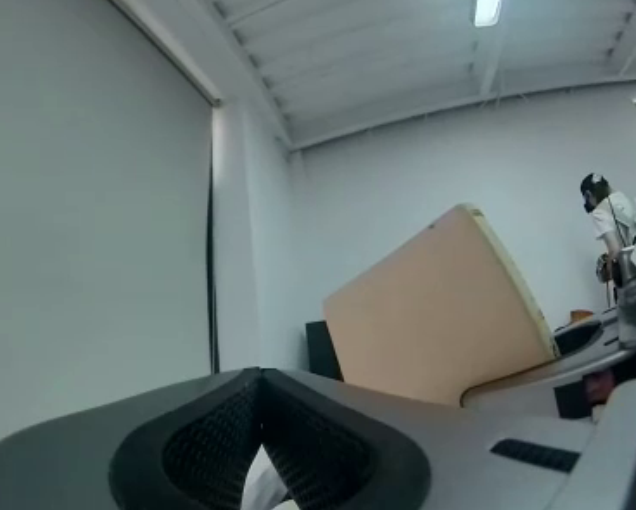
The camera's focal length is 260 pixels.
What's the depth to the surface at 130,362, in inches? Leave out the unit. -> 28.6
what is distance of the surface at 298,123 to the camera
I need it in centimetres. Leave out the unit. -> 248.5
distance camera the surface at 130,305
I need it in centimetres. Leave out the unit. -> 77.4
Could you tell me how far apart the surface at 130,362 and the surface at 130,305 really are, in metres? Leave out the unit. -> 0.206
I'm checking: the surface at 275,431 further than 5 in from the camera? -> no
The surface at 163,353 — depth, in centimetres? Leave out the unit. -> 89.1
